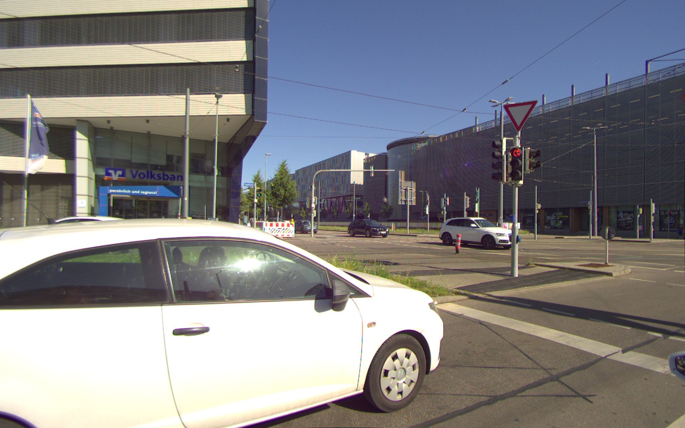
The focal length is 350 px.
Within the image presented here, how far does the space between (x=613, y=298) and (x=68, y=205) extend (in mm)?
35953

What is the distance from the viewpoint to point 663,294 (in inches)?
278

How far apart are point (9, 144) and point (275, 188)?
821 inches

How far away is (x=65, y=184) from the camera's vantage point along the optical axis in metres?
28.9

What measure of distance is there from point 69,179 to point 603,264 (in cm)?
3560

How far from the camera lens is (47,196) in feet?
95.7

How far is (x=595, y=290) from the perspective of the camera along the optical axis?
7190 mm

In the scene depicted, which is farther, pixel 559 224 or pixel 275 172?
pixel 559 224

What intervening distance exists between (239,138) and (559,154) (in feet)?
188

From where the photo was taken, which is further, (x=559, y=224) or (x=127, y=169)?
(x=559, y=224)

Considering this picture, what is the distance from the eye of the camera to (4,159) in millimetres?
26911

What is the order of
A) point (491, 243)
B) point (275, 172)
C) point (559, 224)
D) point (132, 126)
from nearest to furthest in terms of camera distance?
1. point (491, 243)
2. point (132, 126)
3. point (275, 172)
4. point (559, 224)

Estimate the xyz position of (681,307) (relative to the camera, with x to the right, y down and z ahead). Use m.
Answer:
(5.79, 1.51, 6.04)

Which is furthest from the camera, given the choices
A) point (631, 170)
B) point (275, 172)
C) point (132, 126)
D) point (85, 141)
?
point (631, 170)

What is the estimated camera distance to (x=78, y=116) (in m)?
26.5

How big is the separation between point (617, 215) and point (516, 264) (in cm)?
5906

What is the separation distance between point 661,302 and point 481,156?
7773cm

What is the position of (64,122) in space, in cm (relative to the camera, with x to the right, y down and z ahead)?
(-2238, -724, 2799)

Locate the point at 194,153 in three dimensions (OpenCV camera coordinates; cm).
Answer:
(-1566, -635, 3657)

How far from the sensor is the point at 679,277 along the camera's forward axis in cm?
904

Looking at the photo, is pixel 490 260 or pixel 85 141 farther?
pixel 85 141

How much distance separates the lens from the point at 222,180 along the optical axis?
1346 inches

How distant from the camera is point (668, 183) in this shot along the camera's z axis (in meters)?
49.8
